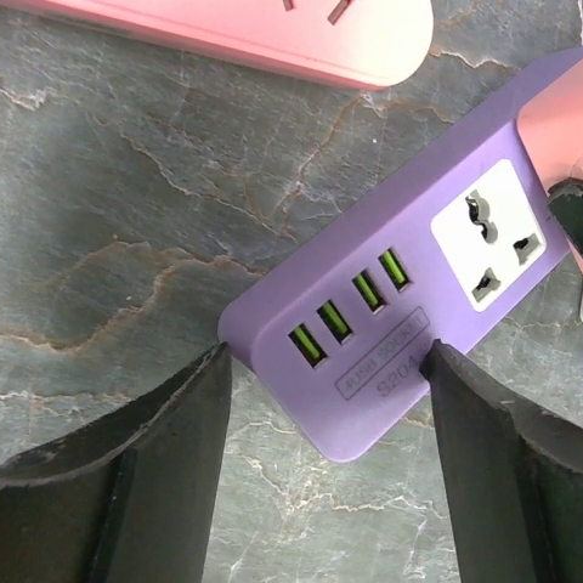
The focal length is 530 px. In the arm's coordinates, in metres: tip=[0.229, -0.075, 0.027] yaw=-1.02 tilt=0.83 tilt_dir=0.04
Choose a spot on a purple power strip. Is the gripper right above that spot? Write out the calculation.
Purple power strip: at (346, 397)
Where the gripper would land: (331, 358)
Gap right in the picture ≈ -0.002 m
Gap up in the picture ≈ -0.007 m
Picture right, in the arm's axes = (cos(yaw), sin(yaw)) = (cos(-1.02), sin(-1.02)) = (0.523, -0.852)
Picture up, in the arm's axes = (-sin(yaw), cos(yaw)) = (0.852, 0.523)
Move = gap right × picture right + gap up × picture up = -0.002 × (0.523, -0.852) + (-0.007) × (0.852, 0.523) = (-0.007, -0.002) m
New position = tip + move = (0.229, -0.075) + (-0.007, -0.002) = (0.222, -0.077) m
Distance to move = √((-0.007)² + (-0.002)²) = 0.007 m
Lined up (within 0.02 m)? 0.007 < 0.02, so yes
